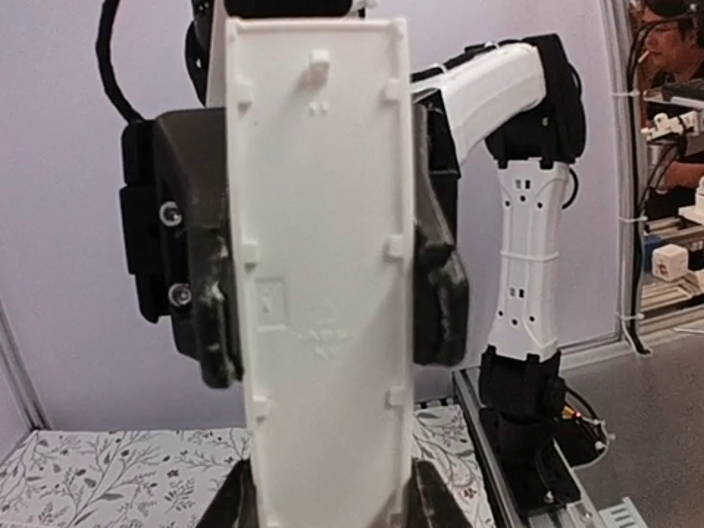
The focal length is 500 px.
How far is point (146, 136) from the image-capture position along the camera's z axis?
0.132 m

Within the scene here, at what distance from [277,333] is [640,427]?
0.615m

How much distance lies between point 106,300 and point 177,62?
0.372 meters

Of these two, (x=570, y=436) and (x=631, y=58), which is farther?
(x=631, y=58)

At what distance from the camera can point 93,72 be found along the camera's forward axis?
606mm

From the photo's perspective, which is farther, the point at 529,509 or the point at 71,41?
the point at 71,41

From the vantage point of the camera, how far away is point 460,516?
74 millimetres

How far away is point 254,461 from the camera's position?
0.083 metres

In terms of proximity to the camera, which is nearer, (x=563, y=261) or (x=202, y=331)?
(x=202, y=331)

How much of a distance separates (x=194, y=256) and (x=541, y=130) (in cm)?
42.2

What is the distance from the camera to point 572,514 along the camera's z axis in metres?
0.438

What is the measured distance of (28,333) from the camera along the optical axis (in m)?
0.725

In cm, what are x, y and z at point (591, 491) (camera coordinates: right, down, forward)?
(25.6, 24.6, 46.0)

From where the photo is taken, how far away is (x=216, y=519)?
72mm

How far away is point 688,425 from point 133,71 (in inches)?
33.70

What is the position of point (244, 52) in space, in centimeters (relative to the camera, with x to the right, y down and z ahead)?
(-1.7, -3.3, 7.3)

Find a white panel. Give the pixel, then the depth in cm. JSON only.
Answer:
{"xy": [315, 293], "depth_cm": 7.9}

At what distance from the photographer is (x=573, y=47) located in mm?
605
